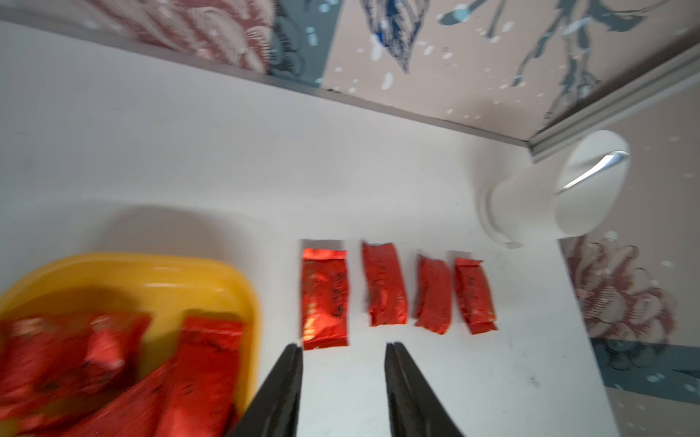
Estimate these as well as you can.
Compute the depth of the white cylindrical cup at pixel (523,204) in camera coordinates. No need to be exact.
38 cm
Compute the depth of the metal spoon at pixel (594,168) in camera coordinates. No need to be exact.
36 cm
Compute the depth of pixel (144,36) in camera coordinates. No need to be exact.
31 cm
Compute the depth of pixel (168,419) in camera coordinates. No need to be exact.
18 cm
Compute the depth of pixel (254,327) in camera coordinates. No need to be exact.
20 cm
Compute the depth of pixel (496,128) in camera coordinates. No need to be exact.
59 cm
